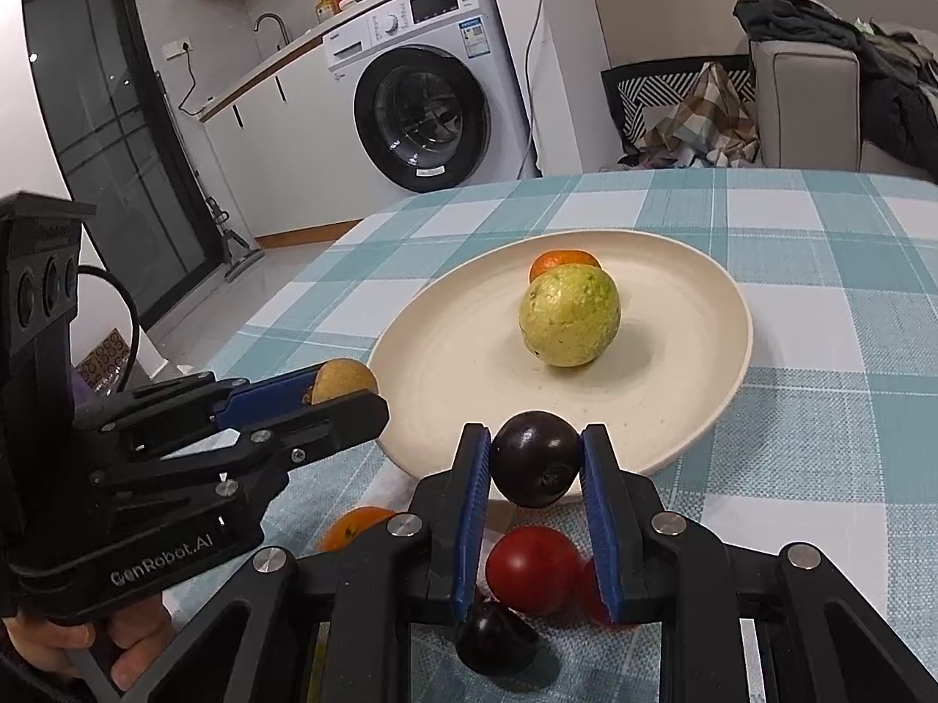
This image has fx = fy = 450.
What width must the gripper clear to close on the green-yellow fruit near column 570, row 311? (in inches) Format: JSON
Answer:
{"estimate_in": 1.8}
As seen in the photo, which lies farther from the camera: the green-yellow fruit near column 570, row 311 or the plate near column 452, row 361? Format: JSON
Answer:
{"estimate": "plate"}
